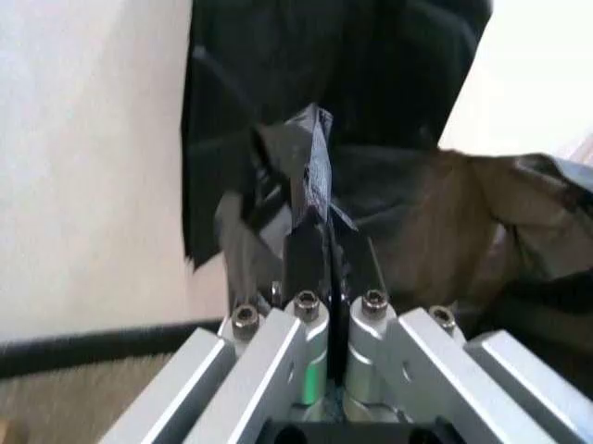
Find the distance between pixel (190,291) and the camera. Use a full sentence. Pixel (190,291) has a depth from the camera of 43.5 cm.
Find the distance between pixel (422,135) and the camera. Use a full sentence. Pixel (422,135) has a depth from the camera of 34.6 cm.
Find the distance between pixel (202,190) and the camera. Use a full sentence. Pixel (202,190) has a depth from the camera of 28.3 cm.
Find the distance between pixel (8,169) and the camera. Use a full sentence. Pixel (8,169) has a depth from the camera of 28.1 cm.
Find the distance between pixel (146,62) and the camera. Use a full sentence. Pixel (146,62) has a depth from the camera of 27.4 cm.
